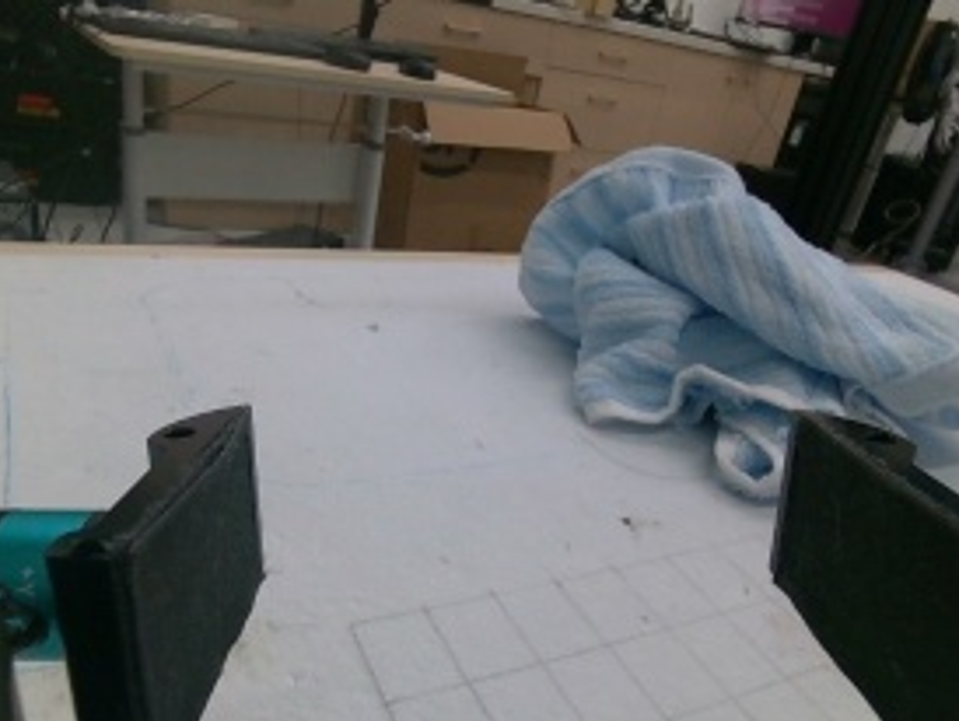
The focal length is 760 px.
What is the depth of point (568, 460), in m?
0.268
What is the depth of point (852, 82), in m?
1.454
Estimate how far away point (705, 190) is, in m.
0.329
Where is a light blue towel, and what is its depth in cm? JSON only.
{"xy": [757, 316], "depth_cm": 28.3}
